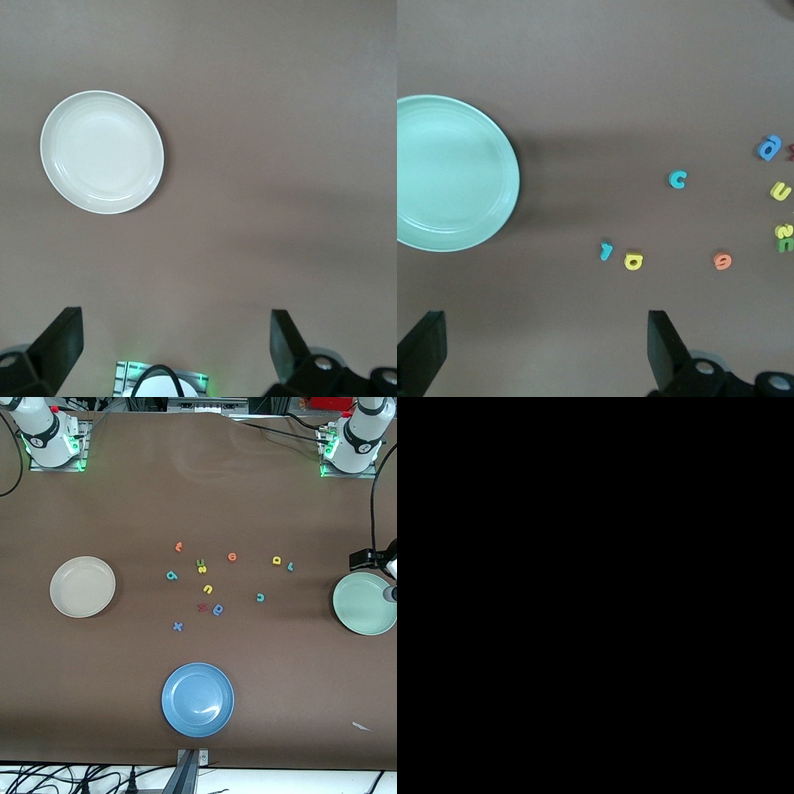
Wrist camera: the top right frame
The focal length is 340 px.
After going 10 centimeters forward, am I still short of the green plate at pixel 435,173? Yes
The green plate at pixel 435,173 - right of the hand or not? No
